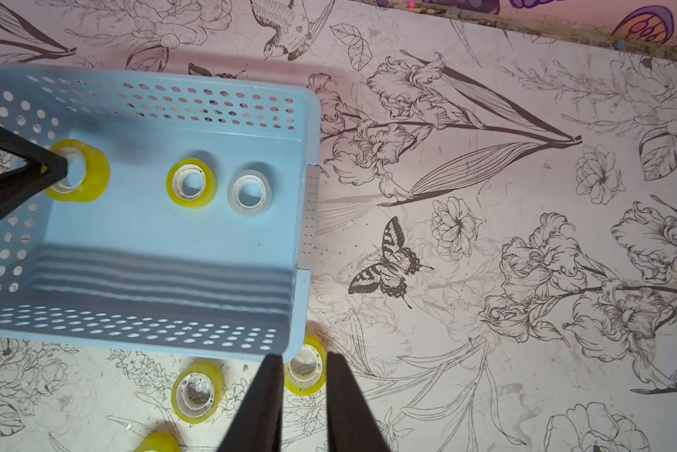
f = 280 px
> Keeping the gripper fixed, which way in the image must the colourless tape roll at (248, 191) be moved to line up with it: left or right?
right
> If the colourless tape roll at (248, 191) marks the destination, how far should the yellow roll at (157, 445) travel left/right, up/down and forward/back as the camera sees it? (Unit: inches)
2.9 inches right, 8.7 inches up and 2.1 inches forward
